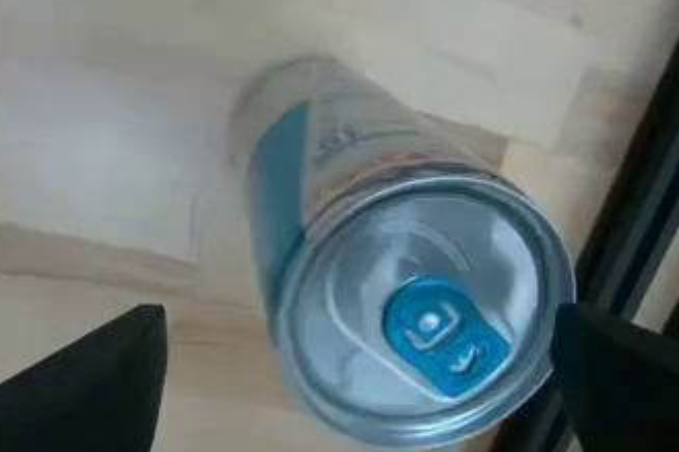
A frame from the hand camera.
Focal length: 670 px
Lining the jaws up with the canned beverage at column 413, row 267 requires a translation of 0.7 cm right and 1.0 cm up.
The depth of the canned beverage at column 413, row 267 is 11.1 cm.
